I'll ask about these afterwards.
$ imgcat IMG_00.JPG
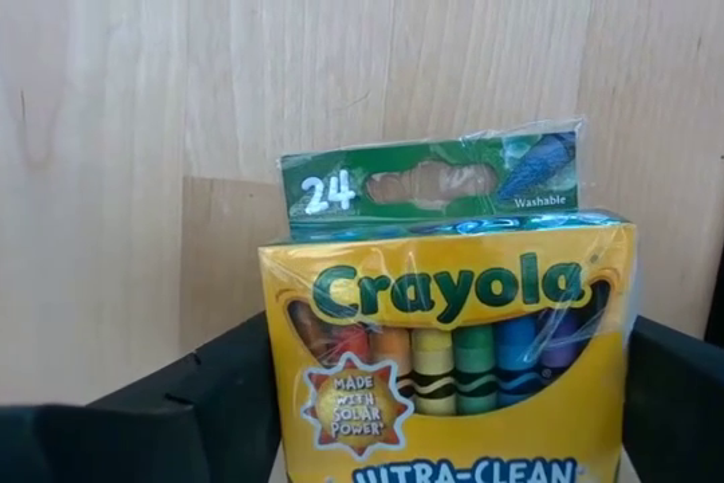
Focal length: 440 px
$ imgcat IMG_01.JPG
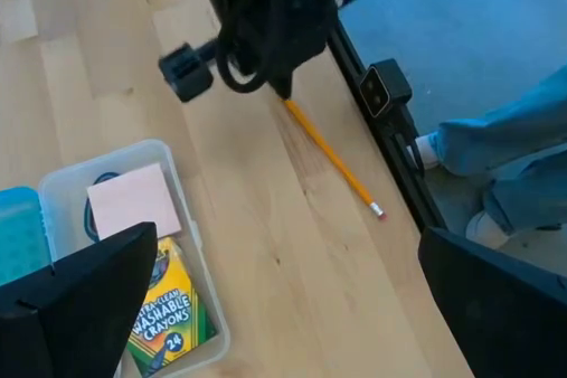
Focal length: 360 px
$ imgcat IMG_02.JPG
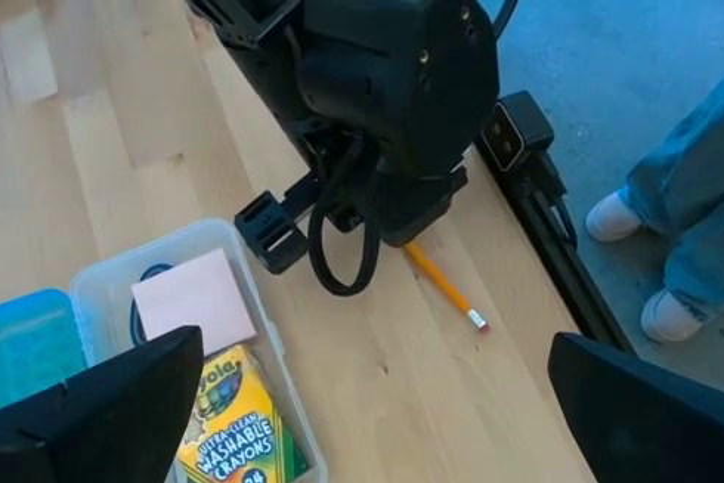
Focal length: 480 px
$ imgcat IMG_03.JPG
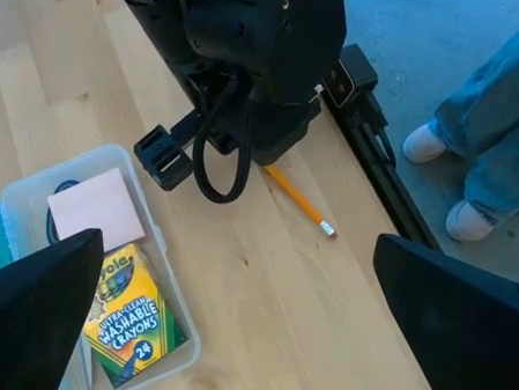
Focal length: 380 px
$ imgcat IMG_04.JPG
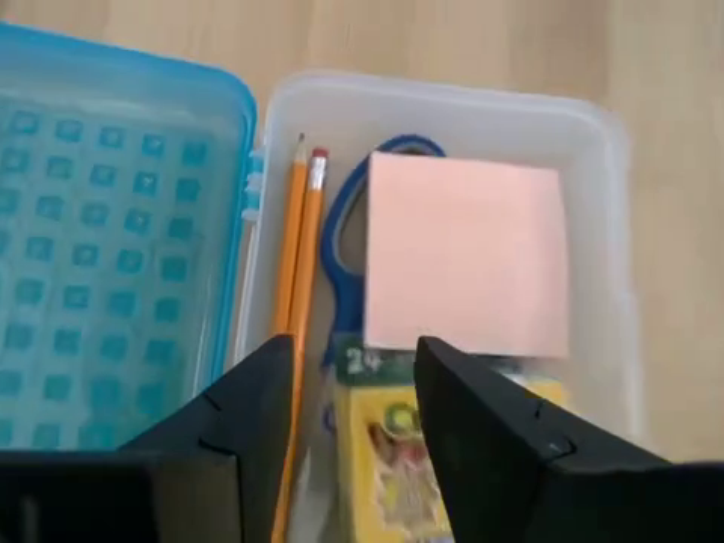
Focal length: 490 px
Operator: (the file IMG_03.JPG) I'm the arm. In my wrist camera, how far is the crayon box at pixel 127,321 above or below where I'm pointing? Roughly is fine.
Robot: 6 inches down
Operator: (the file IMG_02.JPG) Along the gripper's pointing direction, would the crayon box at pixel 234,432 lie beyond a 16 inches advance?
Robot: nope
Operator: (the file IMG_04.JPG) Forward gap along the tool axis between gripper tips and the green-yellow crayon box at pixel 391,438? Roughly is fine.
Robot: 1 inch
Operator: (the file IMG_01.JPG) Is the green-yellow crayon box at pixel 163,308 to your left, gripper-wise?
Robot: yep
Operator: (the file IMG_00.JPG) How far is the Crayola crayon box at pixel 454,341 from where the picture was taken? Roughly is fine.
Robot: 3 inches
